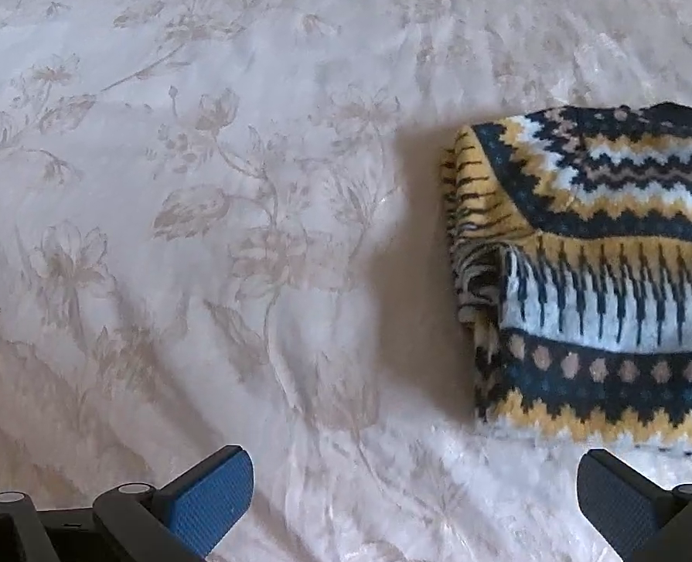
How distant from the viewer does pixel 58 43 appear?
50.5cm

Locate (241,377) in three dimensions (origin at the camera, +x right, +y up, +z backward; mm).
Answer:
(-57, -51, -306)

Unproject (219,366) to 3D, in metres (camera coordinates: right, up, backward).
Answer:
(-0.070, -0.046, -0.309)

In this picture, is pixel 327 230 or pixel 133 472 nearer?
pixel 133 472

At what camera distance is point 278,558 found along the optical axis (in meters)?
0.263

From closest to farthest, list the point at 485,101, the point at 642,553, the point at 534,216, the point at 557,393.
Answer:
the point at 642,553, the point at 557,393, the point at 534,216, the point at 485,101

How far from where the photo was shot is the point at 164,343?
0.316 m

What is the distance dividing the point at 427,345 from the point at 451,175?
0.416 ft

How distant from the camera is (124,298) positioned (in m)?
0.333

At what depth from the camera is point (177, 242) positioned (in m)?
0.353

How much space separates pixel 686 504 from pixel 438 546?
20.0 cm

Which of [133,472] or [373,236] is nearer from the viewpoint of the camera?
[133,472]

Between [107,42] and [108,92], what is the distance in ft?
0.341

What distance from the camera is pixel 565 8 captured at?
19.86 inches

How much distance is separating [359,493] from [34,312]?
0.231 meters

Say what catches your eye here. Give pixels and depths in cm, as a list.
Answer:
- folded patterned sweater (616,288): 27.7 cm

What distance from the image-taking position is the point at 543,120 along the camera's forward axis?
372mm

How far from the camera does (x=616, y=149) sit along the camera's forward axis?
353 mm
